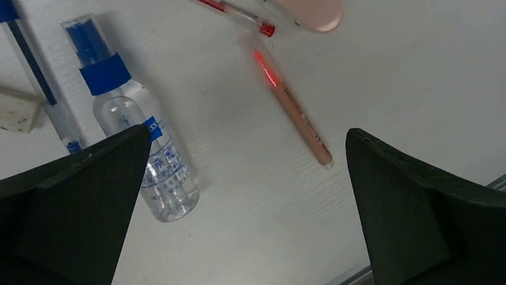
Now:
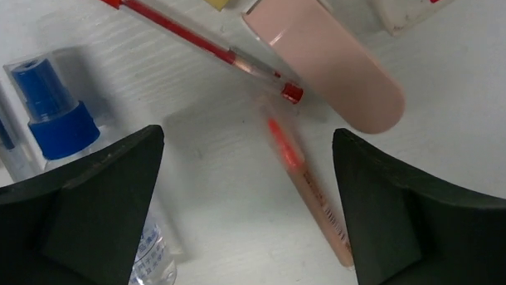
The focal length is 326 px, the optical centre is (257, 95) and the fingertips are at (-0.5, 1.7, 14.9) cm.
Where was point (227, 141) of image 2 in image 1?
[223, 76]
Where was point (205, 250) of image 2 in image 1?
[218, 176]
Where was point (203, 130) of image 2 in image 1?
[205, 69]
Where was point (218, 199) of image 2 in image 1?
[222, 126]
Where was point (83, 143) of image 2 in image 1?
[119, 82]
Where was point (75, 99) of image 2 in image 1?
[110, 50]
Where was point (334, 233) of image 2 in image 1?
[312, 135]
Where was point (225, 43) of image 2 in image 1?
out of view
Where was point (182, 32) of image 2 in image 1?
out of view
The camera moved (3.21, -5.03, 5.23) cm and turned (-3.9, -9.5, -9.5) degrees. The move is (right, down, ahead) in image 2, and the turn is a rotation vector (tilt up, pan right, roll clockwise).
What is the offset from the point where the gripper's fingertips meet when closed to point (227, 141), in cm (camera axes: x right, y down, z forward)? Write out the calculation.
Match in image 1: (223, 76)
Lens distortion: small
Corrected for the turn = (223, 76) rotated by (3.9, 9.5, 9.5) degrees = (282, 53)
Shift in y = 53 - 141 = -88 px
Pixels from centre = 53 - 95 = -42 px
Depth = (focal length · move down - pixels from centre · move ahead) / shift = (326 · (-5.03) - (-42) · 5.23) / (-88) = (-1639.78 - (-219.66)) / (-88) = -1420.12 / (-88) = 16.1 cm
Right of the camera = (x - centre x) · depth / focal length = (227 - 257) · 16.1 / 326 = -1.5 cm
Down from the camera = (y - centre y) · depth / focal length = (141 - 95) · 16.1 / 326 = 2.3 cm
From the fingertips = (right, down, depth) - fingertips = (-1.5, 2.3, 16.1) - (-0.5, 1.7, 14.9) = (-1.0, 0.6, 1.2) cm
Is that point where the fingertips would close? maybe
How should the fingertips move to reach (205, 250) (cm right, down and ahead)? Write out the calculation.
Match in image 1: (218, 176)
Lens distortion: small
Corrected for the turn = (218, 176) rotated by (3.9, 9.5, 9.5) degrees = (261, 149)
Shift in y = 149 - 250 = -101 px
Pixels from centre = 149 - 95 = 54 px
Depth = (focal length · move down - pixels from centre · move ahead) / shift = (326 · (-5.03) - 54 · 5.23) / (-101) = (-1639.78 - 282.42) / (-101) = -1922.2 / (-101) = 19.0 cm
Right of the camera = (x - centre x) · depth / focal length = (205 - 257) · 19.0 / 326 = -3.0 cm
Down from the camera = (y - centre y) · depth / focal length = (250 - 95) · 19.0 / 326 = 9.0 cm
From the fingertips = (right, down, depth) - fingertips = (-3.0, 9.0, 19.0) - (-0.5, 1.7, 14.9) = (-2.5, 7.3, 4.1) cm
Is that point where the fingertips would close? no
